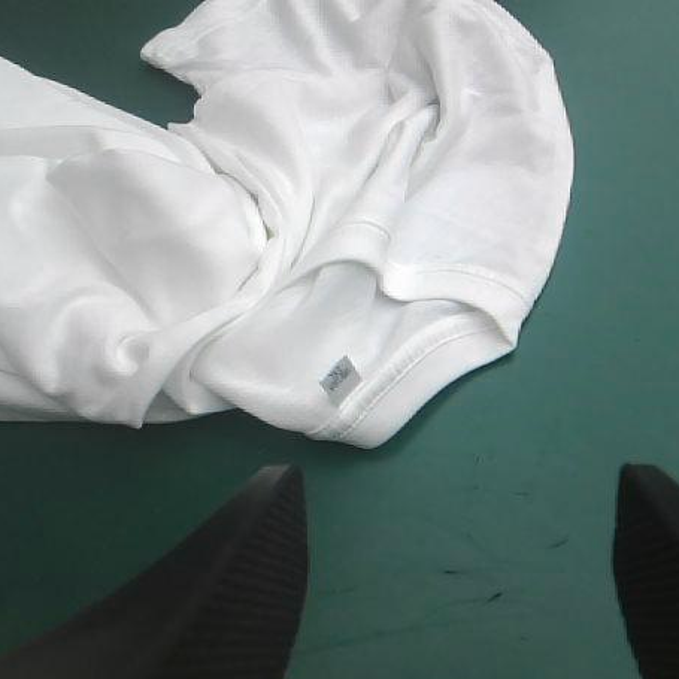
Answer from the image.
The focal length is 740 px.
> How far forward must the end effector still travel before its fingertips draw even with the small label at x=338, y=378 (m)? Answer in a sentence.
The approach-axis offset between the TCP and the small label at x=338, y=378 is 0.187 m.
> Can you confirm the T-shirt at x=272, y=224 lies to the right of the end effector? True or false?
False.
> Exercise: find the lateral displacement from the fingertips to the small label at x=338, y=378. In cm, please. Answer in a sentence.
For the fingers to line up with the small label at x=338, y=378, the hand should shift 5.0 cm left.
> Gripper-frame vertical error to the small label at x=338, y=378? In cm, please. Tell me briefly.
Move the gripper 6.2 cm down.
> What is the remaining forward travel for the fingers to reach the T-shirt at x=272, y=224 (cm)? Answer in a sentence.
Along where the gripper points, the separation between its tips and the T-shirt at x=272, y=224 is 25.4 cm.
